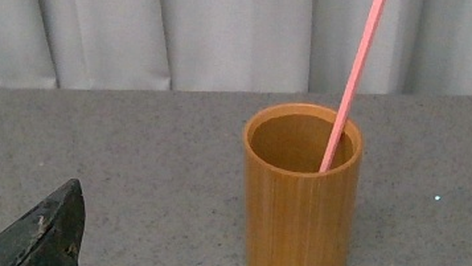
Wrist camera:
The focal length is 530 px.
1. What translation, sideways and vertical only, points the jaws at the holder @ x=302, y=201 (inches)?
1.1 right and 6.8 down
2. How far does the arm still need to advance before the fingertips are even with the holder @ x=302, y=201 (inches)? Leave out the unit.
7.1
